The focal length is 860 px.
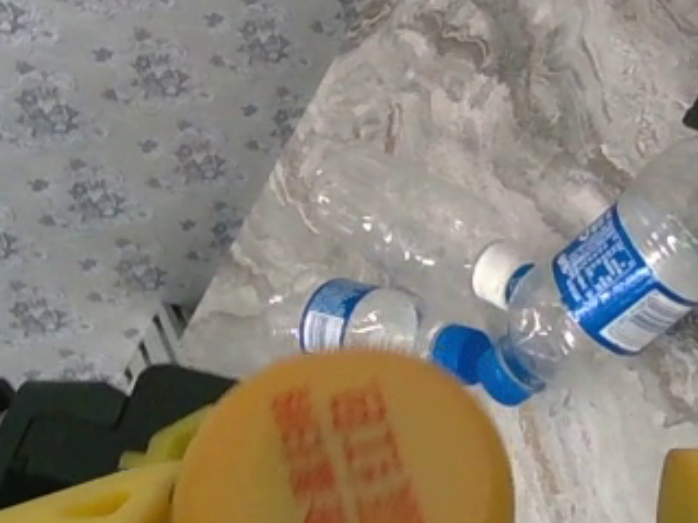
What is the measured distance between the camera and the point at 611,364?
0.41 meters

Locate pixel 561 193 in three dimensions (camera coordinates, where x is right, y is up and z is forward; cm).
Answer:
(11.4, 3.7, 45.1)

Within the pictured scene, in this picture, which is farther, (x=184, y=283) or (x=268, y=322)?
(x=184, y=283)

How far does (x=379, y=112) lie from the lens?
59.5 centimetres

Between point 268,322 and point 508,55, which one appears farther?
point 268,322

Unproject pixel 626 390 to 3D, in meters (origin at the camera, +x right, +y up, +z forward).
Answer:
(0.130, -0.060, 0.397)

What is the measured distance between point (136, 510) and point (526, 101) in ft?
1.44

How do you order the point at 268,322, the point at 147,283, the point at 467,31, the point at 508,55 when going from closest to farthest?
the point at 508,55
the point at 467,31
the point at 268,322
the point at 147,283

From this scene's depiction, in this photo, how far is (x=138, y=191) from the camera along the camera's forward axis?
0.72 metres

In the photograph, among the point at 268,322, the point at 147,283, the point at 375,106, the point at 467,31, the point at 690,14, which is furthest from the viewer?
the point at 147,283

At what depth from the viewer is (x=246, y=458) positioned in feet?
0.28

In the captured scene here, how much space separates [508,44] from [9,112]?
0.37 metres

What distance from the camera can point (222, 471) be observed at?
0.277ft

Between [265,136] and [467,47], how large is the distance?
0.25m

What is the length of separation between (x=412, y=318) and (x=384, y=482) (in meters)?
0.41

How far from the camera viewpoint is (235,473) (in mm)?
84

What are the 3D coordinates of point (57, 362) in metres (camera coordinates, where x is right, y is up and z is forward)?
(-0.252, -0.085, 0.781)

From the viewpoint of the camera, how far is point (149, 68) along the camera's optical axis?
664 mm

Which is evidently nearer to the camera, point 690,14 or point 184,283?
point 690,14

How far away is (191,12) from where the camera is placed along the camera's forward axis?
65.1 cm

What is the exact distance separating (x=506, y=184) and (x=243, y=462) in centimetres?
41.8

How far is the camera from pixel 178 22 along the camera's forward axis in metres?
0.65

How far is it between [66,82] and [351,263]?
0.844 ft
